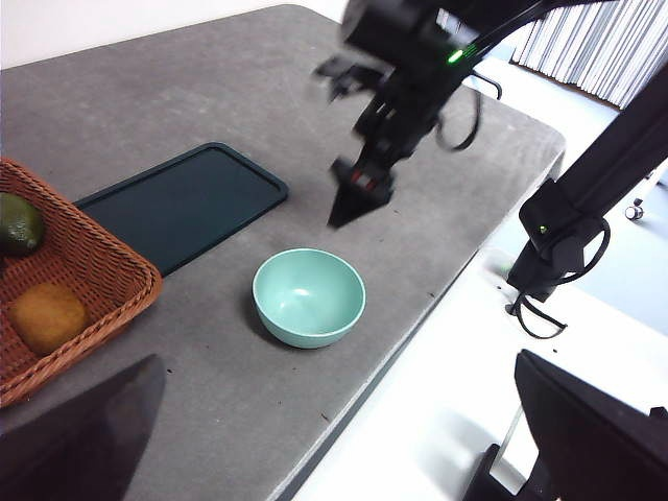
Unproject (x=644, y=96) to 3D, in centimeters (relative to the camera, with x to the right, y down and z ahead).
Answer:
(28.8, -14.7, 45.2)

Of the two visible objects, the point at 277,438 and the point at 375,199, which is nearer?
the point at 277,438

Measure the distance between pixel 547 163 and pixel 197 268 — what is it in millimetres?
691

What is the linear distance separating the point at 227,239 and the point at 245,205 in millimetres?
69

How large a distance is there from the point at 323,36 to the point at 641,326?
2.990ft

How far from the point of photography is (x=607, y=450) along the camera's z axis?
8.5 centimetres

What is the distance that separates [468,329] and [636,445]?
0.52 meters

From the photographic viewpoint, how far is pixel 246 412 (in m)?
0.45

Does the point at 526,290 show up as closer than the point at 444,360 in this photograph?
No

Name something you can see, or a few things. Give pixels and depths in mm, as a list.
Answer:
- orange-brown fruit (47, 317): 420 mm
- flat dark tray (183, 204): 634 mm
- wicker basket (95, 283): 505 mm

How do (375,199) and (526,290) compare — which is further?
(526,290)

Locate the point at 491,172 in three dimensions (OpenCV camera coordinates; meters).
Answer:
(0.267, -0.140, 0.850)

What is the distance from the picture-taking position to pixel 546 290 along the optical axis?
61.7 cm

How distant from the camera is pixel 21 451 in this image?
0.257ft

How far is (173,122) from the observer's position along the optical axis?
30.23 inches

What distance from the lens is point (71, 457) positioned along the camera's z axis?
3.42 inches

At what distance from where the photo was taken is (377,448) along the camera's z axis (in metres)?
0.45

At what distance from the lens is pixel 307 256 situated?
0.57 meters
